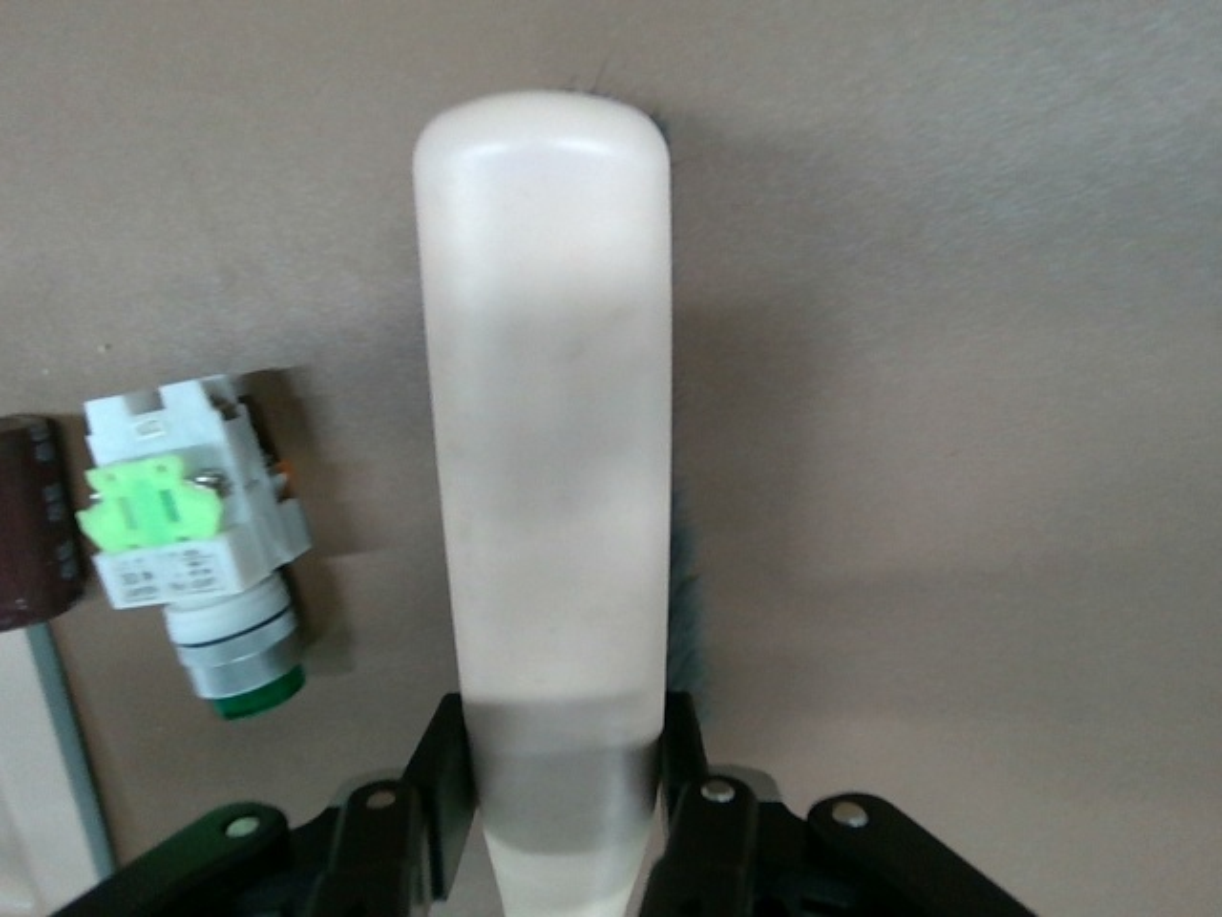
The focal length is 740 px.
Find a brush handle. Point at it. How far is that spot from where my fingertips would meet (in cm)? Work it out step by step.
Where the fingertips would meet: pixel (567, 730), depth ≈ 16.4 cm
Brush handle: pixel (541, 186), depth ≈ 9.8 cm
Ahead = object depth − fingertip depth = 9.8 − 16.4 = -6.6 cm
Right of the fingertips ≈ 0.1 cm
Down from the fingertips ≈ -9.6 cm
Straight-line distance = √(ahead² + right² + down²) = √((-6.6)² + 0.1² + (-9.6)²) = 11.7 cm
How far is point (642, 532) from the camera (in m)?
0.119
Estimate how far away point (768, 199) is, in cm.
15.3
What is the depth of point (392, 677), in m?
0.200
